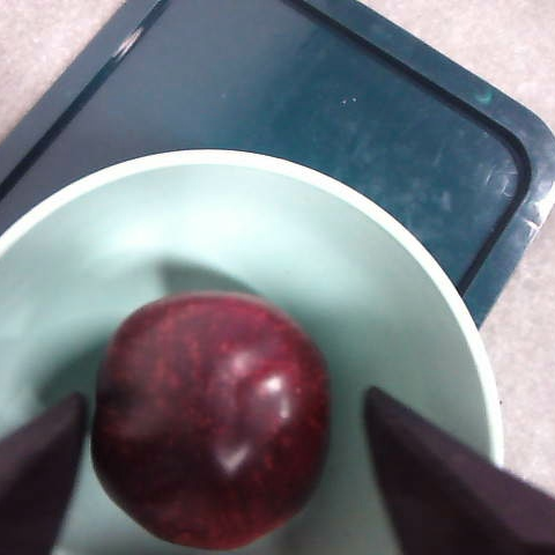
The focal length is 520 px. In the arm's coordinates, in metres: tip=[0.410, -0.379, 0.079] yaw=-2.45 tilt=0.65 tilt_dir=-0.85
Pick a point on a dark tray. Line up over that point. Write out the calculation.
Dark tray: pixel (312, 93)
Going straight down, the gripper lands at: (231, 404)
Gap right in the picture ≈ 0.030 m
Gap up in the picture ≈ 0.110 m
Picture right, in the arm's axes = (cos(yaw), sin(yaw)) = (cos(-2.45), sin(-2.45)) = (-0.770, -0.638)
Picture up, in the arm's axes = (-sin(yaw), cos(yaw)) = (0.638, -0.770)
Move = gap right * picture right + gap up * picture up = 0.030 * (-0.770, -0.638) + 0.110 * (0.638, -0.770) = (0.047, -0.104) m
Goal = tip + move = (0.410, -0.379) + (0.047, -0.104) = (0.457, -0.483) m
Length of the move = sqrt(0.047^2 + (-0.104)^2) = 0.114 m
Lined up already (within 0.02 m)? 0.114 >= 0.02, so no
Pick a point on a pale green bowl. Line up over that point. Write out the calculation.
Pale green bowl: pixel (197, 232)
Going straight down, the gripper lands at: (231, 404)
Gap right in the picture ≈ -0.009 m
Gap up in the picture ≈ 0.049 m
Picture right, in the arm's axes = (cos(yaw), sin(yaw)) = (cos(-2.45), sin(-2.45)) = (-0.770, -0.638)
Picture up, in the arm's axes = (-sin(yaw), cos(yaw)) = (0.638, -0.770)
Move = gap right * picture right + gap up * picture up = -0.009 * (-0.770, -0.638) + 0.049 * (0.638, -0.770) = (0.038, -0.032) m
Goal = tip + move = (0.410, -0.379) + (0.038, -0.032) = (0.448, -0.411) m
Length of the move = sqrt(0.038^2 + (-0.032)^2) = 0.050 m
Lined up already (within 0.02 m)? 0.050 >= 0.02, so no
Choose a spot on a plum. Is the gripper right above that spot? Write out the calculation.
Plum: pixel (213, 461)
Going straight down, the gripper lands at: (231, 404)
Gap right in the picture ≈ -0.003 m
Gap up in the picture ≈ -0.012 m
Picture right, in the arm's axes = (cos(yaw), sin(yaw)) = (cos(-2.45), sin(-2.45)) = (-0.770, -0.638)
Picture up, in the arm's axes = (-sin(yaw), cos(yaw)) = (0.638, -0.770)
Move = gap right * picture right + gap up * picture up = -0.003 * (-0.770, -0.638) + (-0.012) * (0.638, -0.770) = (-0.005, 0.011) m
Goal = tip + move = (0.410, -0.379) + (-0.005, 0.011) = (0.405, -0.368) m
Length of the move = sqrt((-0.005)^2 + 0.011^2) = 0.012 m
Lined up (within 0.02 m)? 0.012 < 0.02, so yes
